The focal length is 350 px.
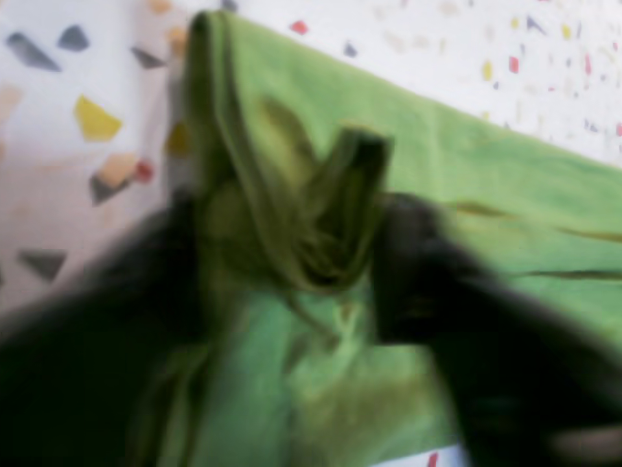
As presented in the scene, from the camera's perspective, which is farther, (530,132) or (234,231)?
(530,132)

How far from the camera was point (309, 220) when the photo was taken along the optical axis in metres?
0.103

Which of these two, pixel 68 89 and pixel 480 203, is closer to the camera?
pixel 68 89

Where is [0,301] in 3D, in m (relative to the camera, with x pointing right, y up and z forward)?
(-0.078, -0.017, 0.084)

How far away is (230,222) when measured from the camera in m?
0.099

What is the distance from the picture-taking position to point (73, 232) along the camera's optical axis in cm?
9.2

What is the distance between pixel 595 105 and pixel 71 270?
0.311 meters

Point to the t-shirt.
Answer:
[525,194]

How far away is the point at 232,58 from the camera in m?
0.098

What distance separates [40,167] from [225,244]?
5.1cm

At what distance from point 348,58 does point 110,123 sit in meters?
0.091

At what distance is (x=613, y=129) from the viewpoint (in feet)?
0.841

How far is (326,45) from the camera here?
133 millimetres

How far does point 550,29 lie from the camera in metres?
0.212

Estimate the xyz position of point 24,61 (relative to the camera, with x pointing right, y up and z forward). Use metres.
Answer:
(-0.073, 0.044, 0.086)

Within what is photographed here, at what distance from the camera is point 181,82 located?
99 millimetres

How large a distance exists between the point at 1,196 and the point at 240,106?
2.54 inches
